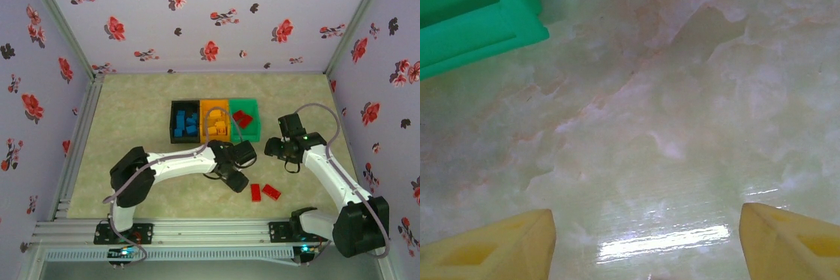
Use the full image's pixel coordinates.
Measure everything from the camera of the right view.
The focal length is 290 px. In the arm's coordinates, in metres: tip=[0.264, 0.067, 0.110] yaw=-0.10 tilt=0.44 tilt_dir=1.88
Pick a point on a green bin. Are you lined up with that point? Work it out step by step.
Green bin: at (467, 26)
Where the gripper would land: (673, 156)
Offset right in the image ≈ -0.109 m
Offset up in the image ≈ 0.081 m
Image right, in the arm's axes = (cos(yaw), sin(yaw)) = (cos(-0.10), sin(-0.10)) = (0.995, -0.100)
Image up, in the arm's axes = (-sin(yaw), cos(yaw)) = (0.100, 0.995)
Move = offset right × image right + offset up × image up = -0.109 × (0.995, -0.100) + 0.081 × (0.100, 0.995) = (-0.100, 0.091) m
Goal = tip + move = (0.264, 0.067) + (-0.100, 0.091) = (0.164, 0.158) m
Distance to move = √((-0.100)² + 0.091²) = 0.135 m
Lined up (within 0.02 m)? 0.135 ≥ 0.02, so no
